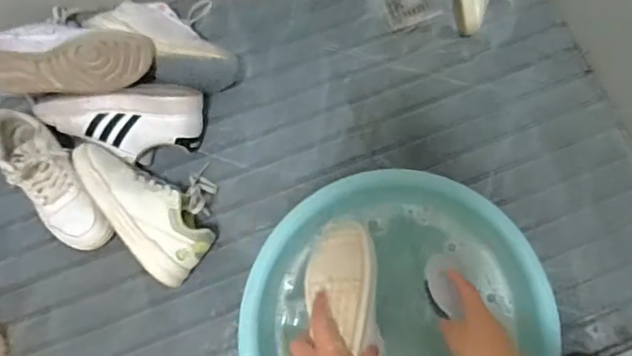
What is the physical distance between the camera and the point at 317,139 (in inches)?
33.16

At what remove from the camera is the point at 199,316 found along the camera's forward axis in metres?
0.768

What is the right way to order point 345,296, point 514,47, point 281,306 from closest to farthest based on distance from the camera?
point 345,296, point 281,306, point 514,47

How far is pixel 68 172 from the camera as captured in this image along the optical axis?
77.5 cm

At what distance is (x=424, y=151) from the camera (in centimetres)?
79.0

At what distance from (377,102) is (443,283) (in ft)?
1.138

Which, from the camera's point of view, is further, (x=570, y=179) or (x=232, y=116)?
(x=232, y=116)

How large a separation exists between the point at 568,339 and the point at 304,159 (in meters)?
0.476

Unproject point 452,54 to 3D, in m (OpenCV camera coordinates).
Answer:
(0.232, -0.209, 0.836)

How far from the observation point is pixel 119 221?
742 mm

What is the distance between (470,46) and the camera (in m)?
0.829

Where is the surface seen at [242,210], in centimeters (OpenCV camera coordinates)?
(-11.3, 4.9, 81.0)

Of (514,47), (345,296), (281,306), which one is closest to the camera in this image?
(345,296)

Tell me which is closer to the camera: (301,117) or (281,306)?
(281,306)

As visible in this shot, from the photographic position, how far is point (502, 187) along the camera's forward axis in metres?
0.771

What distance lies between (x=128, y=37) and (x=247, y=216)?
0.315 m

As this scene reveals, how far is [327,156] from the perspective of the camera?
84.0 centimetres

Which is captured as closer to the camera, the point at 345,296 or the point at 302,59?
the point at 345,296

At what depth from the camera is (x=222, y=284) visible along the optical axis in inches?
30.61

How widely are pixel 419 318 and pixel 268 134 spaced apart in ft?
1.211

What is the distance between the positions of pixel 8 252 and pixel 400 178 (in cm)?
60.6

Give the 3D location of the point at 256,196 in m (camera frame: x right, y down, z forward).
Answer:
(-0.091, 0.027, 0.817)

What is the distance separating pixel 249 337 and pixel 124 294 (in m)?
0.253
